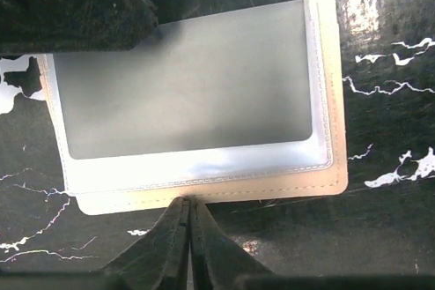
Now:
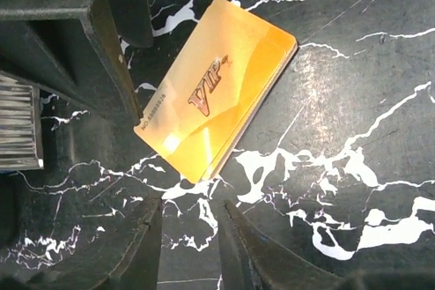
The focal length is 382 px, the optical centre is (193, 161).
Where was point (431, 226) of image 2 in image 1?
[20, 89]
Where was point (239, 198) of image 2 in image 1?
out of view
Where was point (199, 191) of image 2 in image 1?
out of view
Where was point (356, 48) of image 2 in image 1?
out of view
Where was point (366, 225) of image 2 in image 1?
out of view
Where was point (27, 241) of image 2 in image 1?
out of view
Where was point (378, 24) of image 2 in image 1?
out of view
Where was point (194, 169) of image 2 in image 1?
out of view
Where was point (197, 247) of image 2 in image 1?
out of view
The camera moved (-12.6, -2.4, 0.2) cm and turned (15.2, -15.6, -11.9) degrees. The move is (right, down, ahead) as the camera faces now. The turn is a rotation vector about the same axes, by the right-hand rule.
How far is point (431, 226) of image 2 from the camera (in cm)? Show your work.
In image 1: (20, 89)
Lens distortion: small
Corrected for the turn = (20, 89) rotated by (-15.2, 15.6, 11.9) degrees = (143, 172)
Shift in x = 143 - 431 = -288 px
Pixels from centre = 143 - 193 = -50 px
Depth = (focal length × move right - pixels from centre × move ahead) / shift = (382 × (-12.6) - (-50) × 0.2) / (-288) = (-4813.2 - (-10)) / (-288) = -4803.2 / (-288) = 16.7 cm
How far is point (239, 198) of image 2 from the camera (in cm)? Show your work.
In image 1: out of view, so can't triangulate
Estimated depth ≈ 20.6 cm
